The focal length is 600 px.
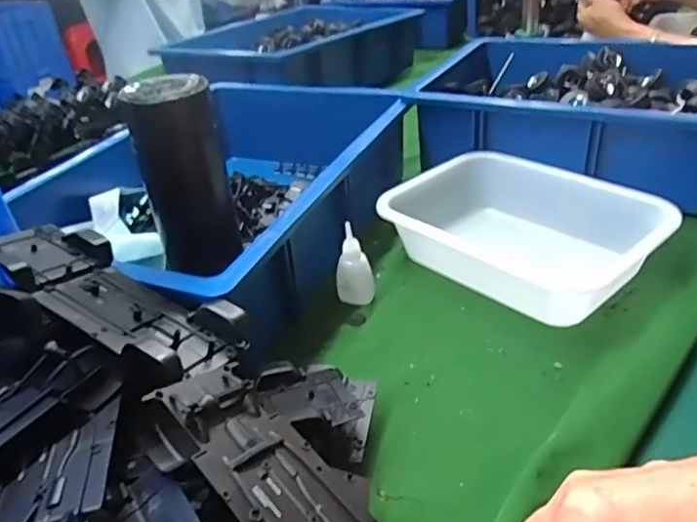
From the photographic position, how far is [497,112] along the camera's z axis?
2.177 ft

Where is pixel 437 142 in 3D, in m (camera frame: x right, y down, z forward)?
(0.110, -0.146, 0.737)

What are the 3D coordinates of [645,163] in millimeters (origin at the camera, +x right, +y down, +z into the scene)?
(326, -107, 652)

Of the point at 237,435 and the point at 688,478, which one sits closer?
the point at 688,478

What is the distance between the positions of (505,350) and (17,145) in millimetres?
838

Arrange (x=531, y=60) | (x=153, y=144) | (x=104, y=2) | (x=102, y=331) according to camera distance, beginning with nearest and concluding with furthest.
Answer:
1. (x=102, y=331)
2. (x=153, y=144)
3. (x=531, y=60)
4. (x=104, y=2)

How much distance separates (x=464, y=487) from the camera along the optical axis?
39.1 centimetres

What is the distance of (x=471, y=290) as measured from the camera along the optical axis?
22.47 inches

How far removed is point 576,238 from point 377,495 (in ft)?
1.162

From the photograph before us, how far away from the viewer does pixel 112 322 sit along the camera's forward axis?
0.390 meters

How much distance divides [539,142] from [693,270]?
223mm

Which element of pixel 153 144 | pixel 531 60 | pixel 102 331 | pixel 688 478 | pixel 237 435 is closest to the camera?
pixel 688 478

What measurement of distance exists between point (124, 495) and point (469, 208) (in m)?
0.482

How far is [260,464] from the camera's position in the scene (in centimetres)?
32.5

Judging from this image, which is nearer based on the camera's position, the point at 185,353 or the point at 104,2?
the point at 185,353

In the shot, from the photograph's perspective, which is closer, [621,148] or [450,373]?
[450,373]

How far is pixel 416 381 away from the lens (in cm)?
47.6

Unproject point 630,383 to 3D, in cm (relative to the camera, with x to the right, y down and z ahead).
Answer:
(19.3, 8.4, 40.7)

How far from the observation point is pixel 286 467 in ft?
1.092

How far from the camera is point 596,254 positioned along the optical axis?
590mm

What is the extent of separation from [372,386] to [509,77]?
25.63 inches

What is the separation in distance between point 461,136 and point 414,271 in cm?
20.0

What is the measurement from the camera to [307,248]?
53.2 centimetres
